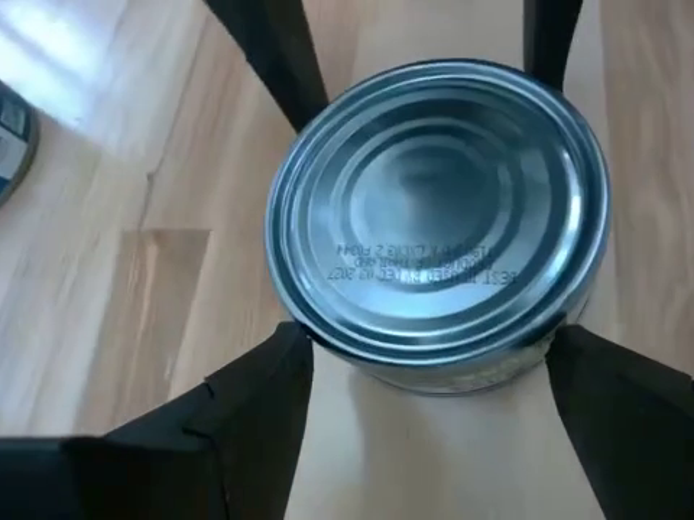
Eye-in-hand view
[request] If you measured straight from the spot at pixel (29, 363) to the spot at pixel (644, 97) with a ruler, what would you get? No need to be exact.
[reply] 24 centimetres
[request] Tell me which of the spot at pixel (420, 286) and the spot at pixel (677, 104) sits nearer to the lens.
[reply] The spot at pixel (420, 286)
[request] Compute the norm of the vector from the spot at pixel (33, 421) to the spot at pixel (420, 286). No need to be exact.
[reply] 15 centimetres
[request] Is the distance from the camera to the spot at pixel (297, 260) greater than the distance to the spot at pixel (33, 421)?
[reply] No
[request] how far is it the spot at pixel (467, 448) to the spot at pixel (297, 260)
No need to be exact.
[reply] 7 centimetres
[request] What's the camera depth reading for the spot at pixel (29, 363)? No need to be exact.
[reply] 18 centimetres
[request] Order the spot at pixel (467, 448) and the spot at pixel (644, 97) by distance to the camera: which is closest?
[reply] The spot at pixel (467, 448)
